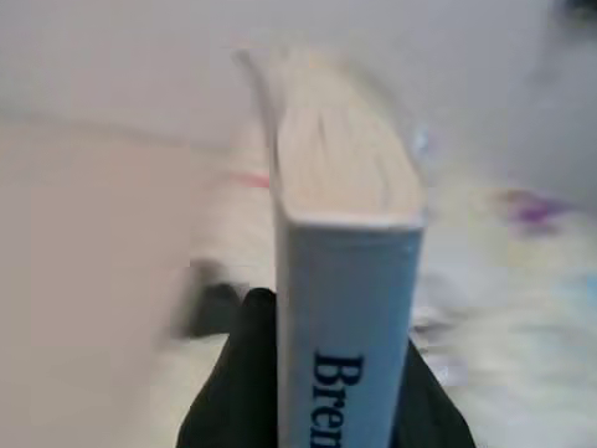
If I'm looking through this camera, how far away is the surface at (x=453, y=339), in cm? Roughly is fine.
44
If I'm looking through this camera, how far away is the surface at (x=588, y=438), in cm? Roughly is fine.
37
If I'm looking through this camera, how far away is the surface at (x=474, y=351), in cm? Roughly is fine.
43
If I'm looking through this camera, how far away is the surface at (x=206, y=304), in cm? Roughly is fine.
43
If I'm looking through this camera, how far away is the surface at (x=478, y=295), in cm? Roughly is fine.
52
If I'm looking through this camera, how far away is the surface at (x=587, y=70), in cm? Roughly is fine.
92
